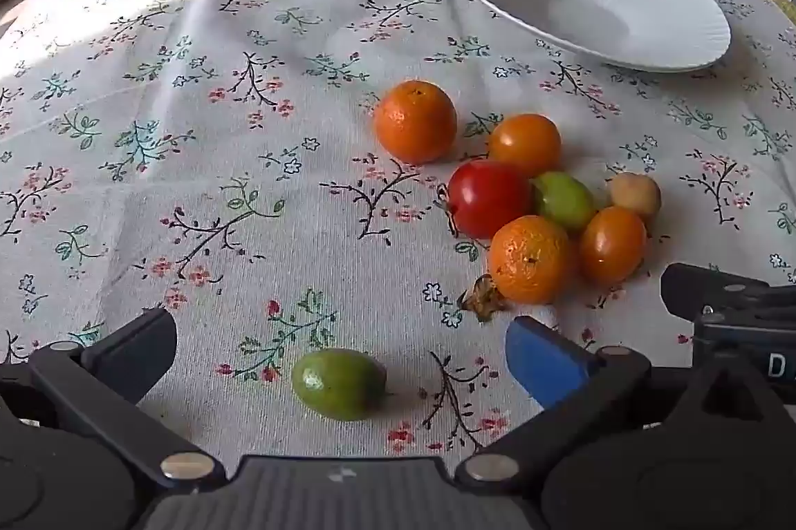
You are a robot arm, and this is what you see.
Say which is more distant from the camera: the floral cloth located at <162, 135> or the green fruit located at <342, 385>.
the floral cloth
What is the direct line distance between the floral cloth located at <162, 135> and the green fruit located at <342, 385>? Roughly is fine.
approximately 7 inches
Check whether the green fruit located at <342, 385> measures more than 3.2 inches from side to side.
no
